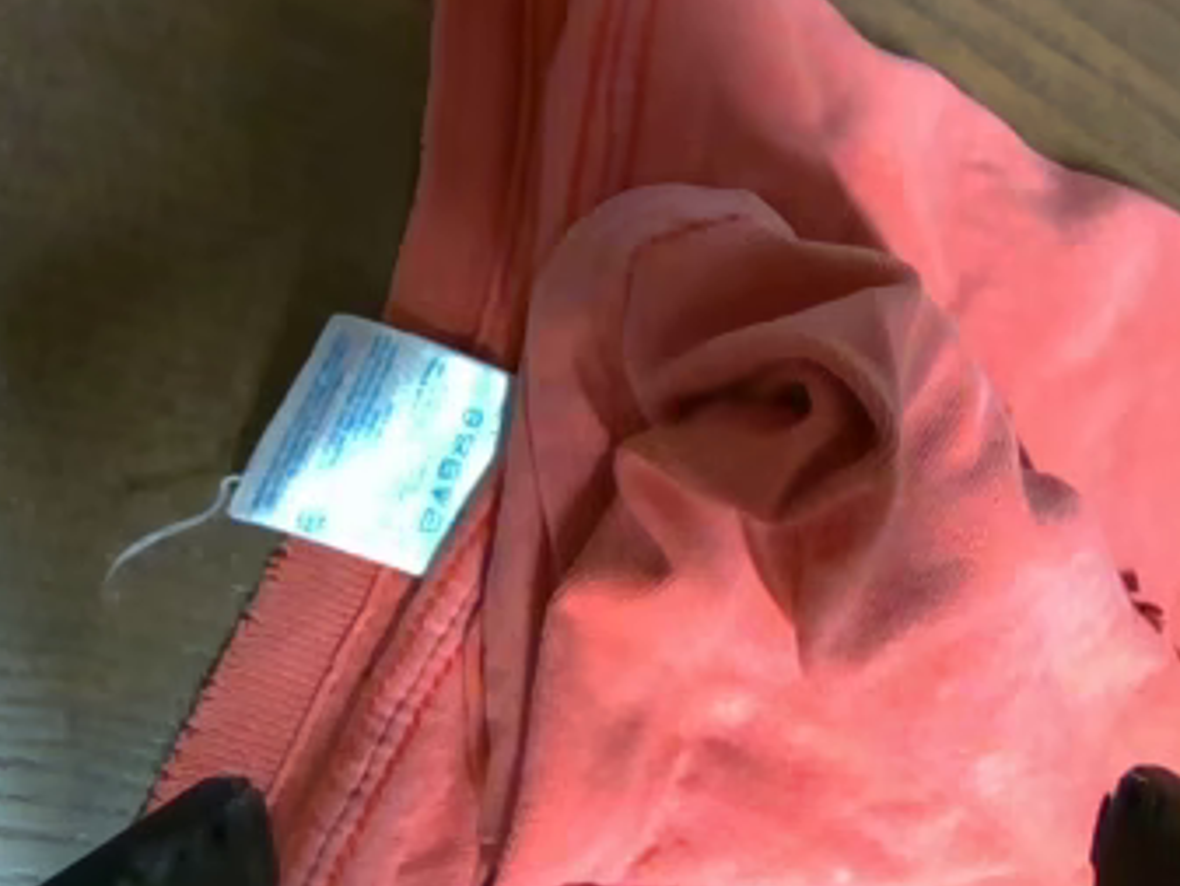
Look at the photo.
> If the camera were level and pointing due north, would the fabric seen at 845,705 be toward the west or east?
East
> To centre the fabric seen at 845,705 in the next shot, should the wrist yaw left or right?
Right
